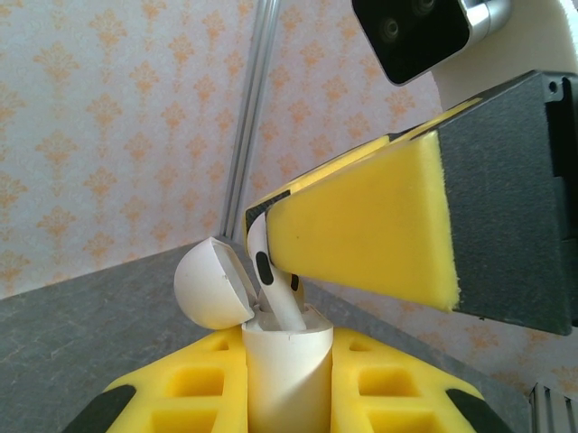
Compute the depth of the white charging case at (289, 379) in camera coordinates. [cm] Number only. 7.1
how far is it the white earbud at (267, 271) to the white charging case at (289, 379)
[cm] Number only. 2.3
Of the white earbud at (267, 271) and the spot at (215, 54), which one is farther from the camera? spot at (215, 54)
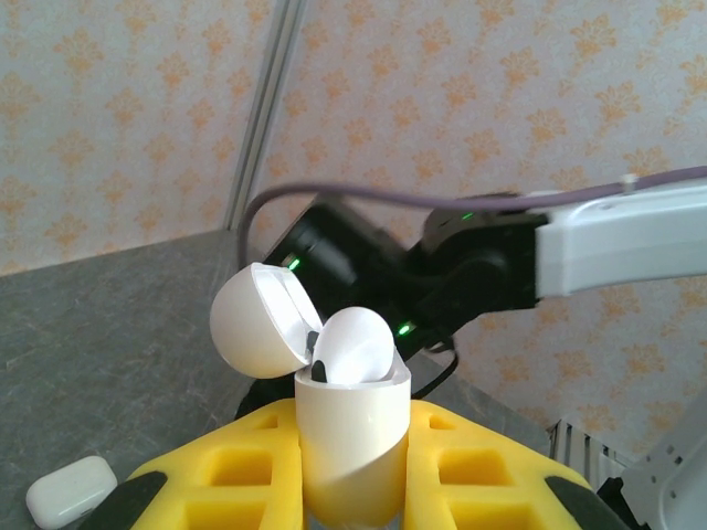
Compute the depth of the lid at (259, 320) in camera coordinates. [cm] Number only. 7.2
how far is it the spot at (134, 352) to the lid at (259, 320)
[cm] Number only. 52.0
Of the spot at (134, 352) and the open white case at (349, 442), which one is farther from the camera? spot at (134, 352)
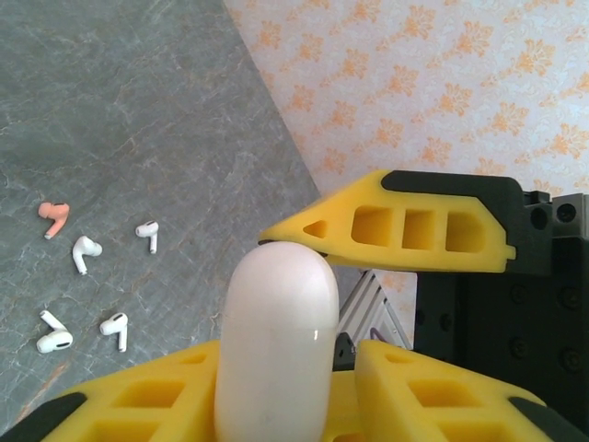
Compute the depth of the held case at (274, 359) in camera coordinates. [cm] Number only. 6.1
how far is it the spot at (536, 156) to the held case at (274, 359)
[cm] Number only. 68.2
